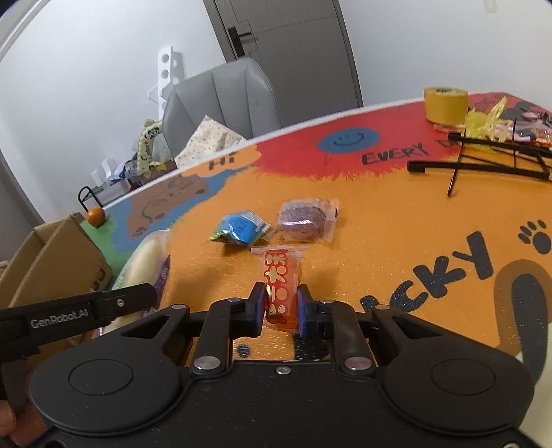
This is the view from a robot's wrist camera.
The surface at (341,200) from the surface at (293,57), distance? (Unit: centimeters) 173.9 centimeters.
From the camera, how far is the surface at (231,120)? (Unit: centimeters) 96.1 centimeters.
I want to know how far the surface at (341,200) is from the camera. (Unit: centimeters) 26.7 centimeters.
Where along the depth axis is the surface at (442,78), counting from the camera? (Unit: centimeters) 75.0 centimeters.
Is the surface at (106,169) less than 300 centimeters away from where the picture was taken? Yes.
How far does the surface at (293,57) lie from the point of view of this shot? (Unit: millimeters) 1545 millimeters.
